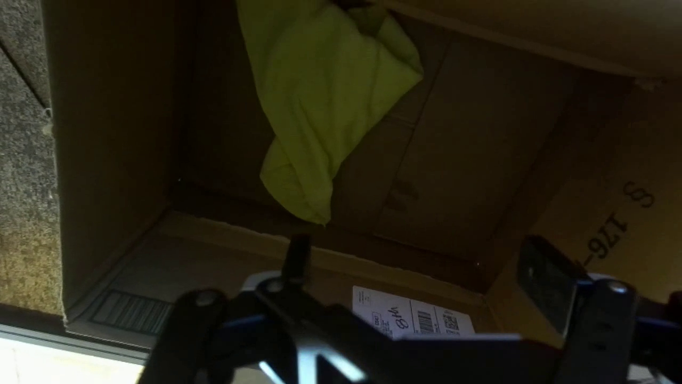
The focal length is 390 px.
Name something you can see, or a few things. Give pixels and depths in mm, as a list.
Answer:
- yellow-green cloth [330,90]: 479 mm
- cardboard box [108,133]: 307 mm
- white label [412,314]: 462 mm

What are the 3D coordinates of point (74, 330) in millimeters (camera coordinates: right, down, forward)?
(-227, 116, 332)

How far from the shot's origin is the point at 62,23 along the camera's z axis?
0.733ft

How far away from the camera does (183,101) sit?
466mm

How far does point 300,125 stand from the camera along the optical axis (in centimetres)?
49.5

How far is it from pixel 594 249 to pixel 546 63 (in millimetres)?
226

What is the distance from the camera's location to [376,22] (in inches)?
17.66

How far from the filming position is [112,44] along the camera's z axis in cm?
28.3

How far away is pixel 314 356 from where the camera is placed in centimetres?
9.3

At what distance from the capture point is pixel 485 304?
52.9cm

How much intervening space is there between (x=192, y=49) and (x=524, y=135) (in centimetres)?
42.8

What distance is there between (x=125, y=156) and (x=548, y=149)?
1.607 feet

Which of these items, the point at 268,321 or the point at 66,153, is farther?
the point at 66,153

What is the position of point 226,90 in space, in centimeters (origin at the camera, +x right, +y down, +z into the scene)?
(-14.5, -12.9, 48.8)

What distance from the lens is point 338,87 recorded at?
0.475 meters

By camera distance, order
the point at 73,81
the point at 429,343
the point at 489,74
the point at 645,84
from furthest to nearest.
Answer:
the point at 489,74 → the point at 645,84 → the point at 73,81 → the point at 429,343

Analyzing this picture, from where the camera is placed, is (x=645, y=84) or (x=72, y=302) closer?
(x=72, y=302)

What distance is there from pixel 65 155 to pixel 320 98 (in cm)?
28.9
